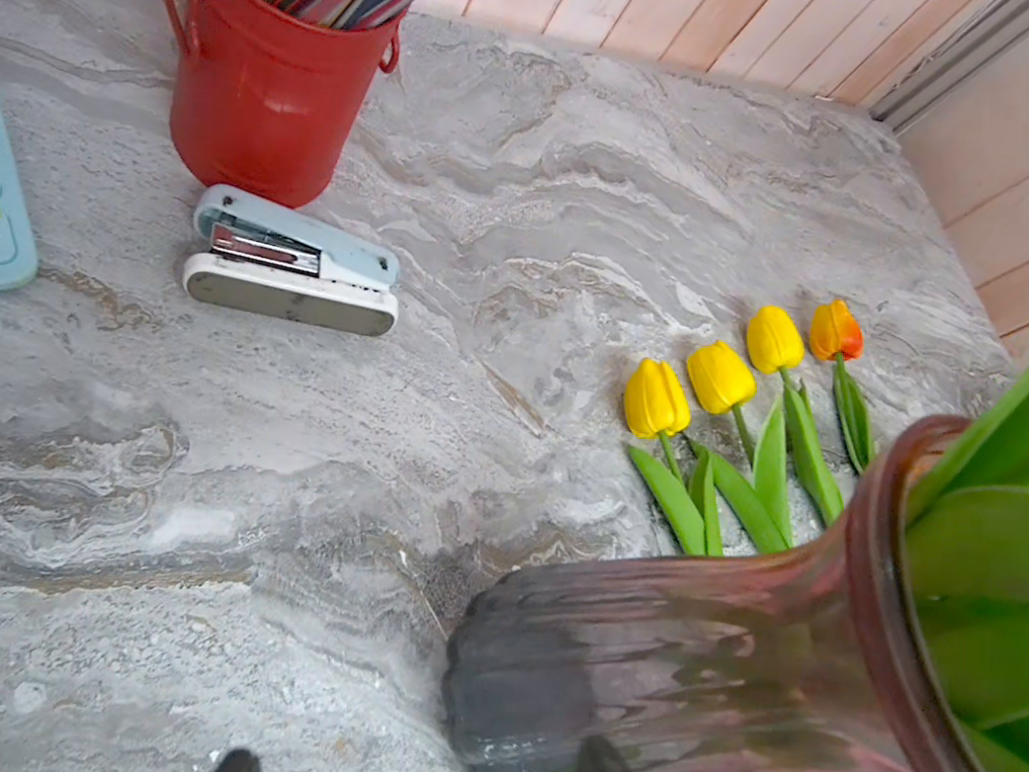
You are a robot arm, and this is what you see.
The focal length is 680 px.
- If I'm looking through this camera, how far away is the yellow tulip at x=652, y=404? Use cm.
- 39.4 centimeters
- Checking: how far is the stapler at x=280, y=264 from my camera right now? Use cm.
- 32.1 centimeters
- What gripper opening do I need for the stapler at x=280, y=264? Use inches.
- 1.9 inches
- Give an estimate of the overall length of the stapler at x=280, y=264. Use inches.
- 3.6 inches
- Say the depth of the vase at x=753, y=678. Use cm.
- 17.6 centimeters
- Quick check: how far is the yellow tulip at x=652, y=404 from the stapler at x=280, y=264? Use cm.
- 22.2 centimeters
